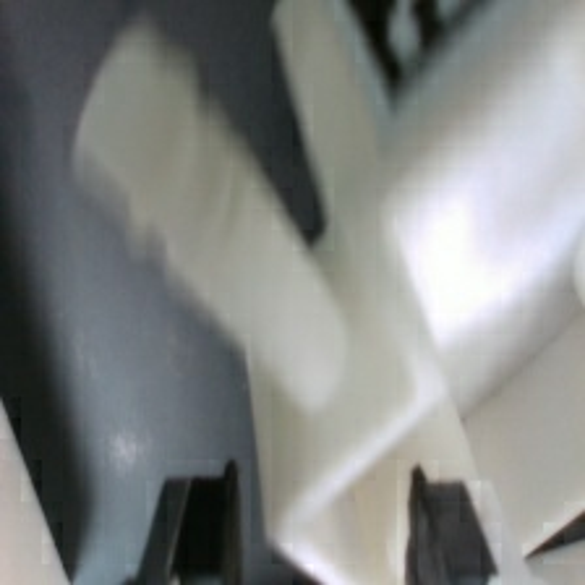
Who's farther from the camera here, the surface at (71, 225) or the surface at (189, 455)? surface at (189, 455)
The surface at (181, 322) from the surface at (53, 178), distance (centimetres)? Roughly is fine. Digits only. 4
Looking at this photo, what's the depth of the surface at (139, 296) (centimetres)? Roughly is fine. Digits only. 12
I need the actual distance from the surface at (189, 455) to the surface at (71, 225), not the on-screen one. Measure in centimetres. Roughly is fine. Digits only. 5
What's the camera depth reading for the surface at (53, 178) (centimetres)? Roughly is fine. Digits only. 12
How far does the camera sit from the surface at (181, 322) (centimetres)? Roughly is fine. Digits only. 13
